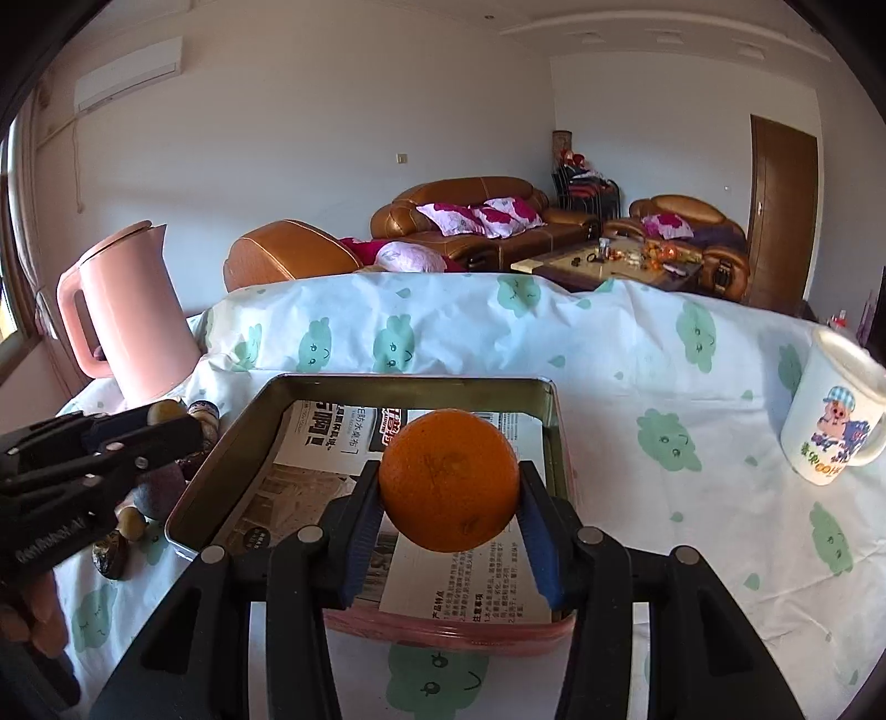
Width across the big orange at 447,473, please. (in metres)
0.044 m.
